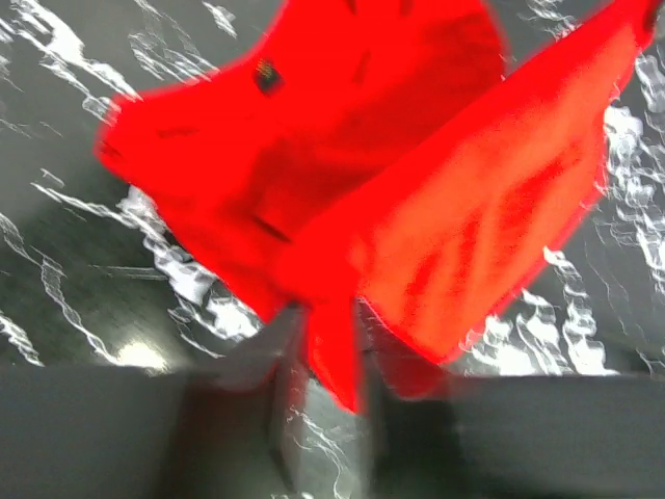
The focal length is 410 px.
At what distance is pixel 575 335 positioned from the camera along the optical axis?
0.34 metres

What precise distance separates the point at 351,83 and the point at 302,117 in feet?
0.13

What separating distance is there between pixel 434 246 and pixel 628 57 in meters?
0.14

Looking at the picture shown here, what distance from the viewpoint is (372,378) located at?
0.09 meters

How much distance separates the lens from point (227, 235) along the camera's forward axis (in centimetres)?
22.4

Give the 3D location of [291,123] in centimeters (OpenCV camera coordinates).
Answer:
(-2.5, -7.6, 23.5)

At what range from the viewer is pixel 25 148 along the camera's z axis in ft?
0.66

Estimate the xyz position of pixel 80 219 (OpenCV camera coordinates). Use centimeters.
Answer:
(-13.4, -1.8, 21.2)

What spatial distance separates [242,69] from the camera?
229 mm

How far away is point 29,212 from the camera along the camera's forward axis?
204 millimetres

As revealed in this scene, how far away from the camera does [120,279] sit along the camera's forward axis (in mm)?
221

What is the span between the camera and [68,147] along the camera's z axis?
207 mm

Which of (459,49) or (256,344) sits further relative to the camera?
(459,49)

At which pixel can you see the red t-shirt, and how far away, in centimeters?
(343, 156), 24.1 centimeters

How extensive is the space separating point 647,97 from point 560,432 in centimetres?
43.2

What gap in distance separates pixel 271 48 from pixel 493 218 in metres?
0.16

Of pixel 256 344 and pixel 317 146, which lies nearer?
pixel 256 344

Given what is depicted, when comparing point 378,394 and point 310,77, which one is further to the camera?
point 310,77
